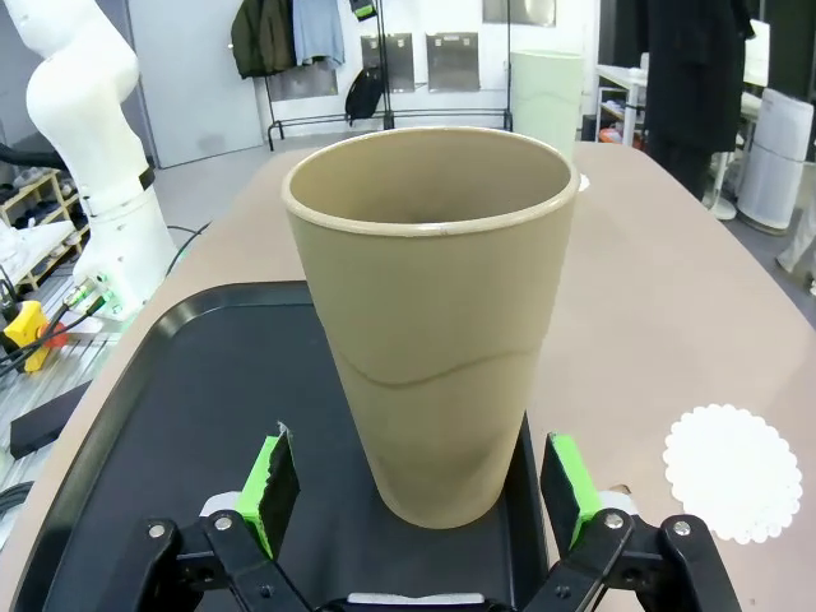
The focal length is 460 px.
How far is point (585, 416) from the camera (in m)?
0.253
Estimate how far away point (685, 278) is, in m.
0.359
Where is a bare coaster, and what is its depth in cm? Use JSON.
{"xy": [733, 472], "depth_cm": 20.7}
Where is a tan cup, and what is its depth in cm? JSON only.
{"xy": [434, 344], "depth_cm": 11.7}
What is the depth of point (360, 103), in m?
3.431
